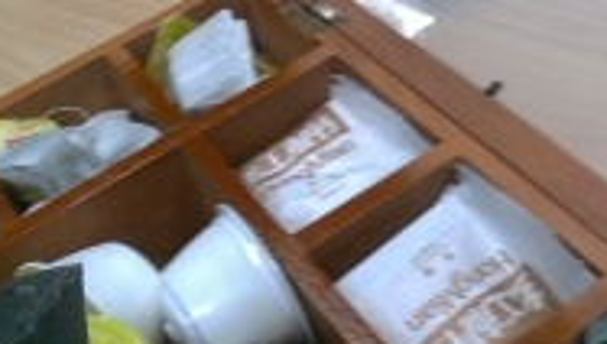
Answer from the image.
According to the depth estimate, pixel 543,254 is 19.1cm from the camera.
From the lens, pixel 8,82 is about 35.9cm away.
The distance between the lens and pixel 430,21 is 33.7cm.
